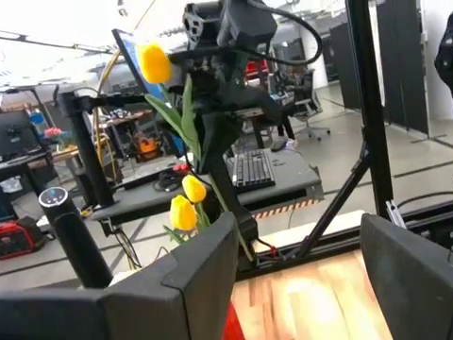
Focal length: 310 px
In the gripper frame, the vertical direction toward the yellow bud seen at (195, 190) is down.
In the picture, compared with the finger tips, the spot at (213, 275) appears lower.
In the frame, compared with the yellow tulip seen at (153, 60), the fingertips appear lower.
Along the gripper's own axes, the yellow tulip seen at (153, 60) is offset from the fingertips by 14 cm to the left, 6 cm up and 26 cm forward.
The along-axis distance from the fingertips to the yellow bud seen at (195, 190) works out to 35 cm.
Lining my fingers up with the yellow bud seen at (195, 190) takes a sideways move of 13 cm to the left.
